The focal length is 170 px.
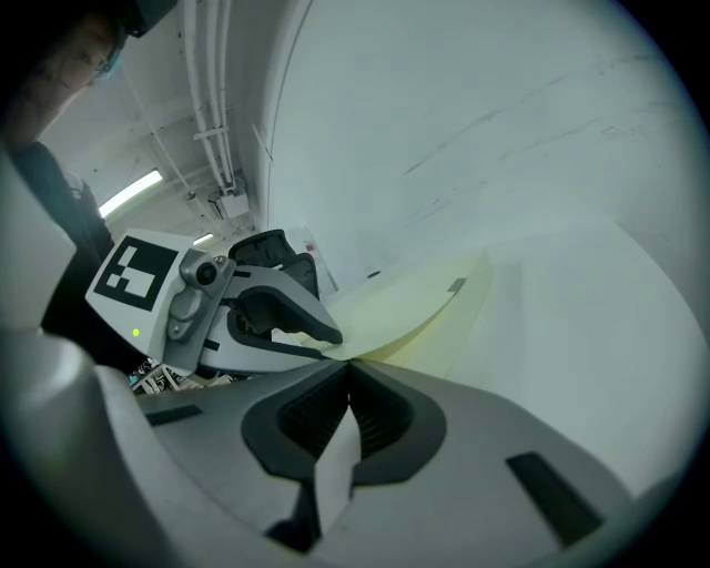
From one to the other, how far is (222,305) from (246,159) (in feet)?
11.247

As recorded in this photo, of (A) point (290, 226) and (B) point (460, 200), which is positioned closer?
(B) point (460, 200)

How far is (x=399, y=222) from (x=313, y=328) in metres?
0.609

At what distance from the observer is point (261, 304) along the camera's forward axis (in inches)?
5.62

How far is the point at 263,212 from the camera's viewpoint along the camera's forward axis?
3032 mm

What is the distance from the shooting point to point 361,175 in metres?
0.674

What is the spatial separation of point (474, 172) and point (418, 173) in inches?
7.07

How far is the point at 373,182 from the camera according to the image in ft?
2.099

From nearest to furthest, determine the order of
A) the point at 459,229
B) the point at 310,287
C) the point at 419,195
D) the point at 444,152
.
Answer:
1. the point at 444,152
2. the point at 459,229
3. the point at 419,195
4. the point at 310,287

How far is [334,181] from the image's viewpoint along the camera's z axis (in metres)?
0.843

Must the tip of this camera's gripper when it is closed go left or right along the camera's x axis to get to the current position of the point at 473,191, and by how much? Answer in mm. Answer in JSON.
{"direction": "right", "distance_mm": 335}

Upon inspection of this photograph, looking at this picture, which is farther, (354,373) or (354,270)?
(354,270)

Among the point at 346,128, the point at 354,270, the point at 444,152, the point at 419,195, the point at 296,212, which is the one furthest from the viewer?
the point at 296,212

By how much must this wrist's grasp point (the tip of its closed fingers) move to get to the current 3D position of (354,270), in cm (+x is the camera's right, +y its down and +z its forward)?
(1.7, -12.0, 102.9)

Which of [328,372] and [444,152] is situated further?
[444,152]

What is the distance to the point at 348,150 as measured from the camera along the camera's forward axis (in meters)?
0.645

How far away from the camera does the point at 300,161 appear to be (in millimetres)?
1023

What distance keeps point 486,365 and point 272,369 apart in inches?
7.81

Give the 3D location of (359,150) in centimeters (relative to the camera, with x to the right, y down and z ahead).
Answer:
(3.0, -54.5, 60.0)

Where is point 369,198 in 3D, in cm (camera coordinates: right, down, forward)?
(7.6, -36.6, 70.1)

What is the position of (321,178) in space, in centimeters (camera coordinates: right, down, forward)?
(-19.5, -62.7, 92.8)

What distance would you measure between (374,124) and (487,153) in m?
0.412

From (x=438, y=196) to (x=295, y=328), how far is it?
1.768 ft

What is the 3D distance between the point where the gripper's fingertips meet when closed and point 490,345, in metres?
0.170

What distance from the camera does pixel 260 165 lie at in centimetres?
184.4

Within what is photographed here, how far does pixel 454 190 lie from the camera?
0.408 meters

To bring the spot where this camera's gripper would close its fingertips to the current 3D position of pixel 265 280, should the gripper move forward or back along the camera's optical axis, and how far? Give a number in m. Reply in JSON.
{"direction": "forward", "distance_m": 0.034}
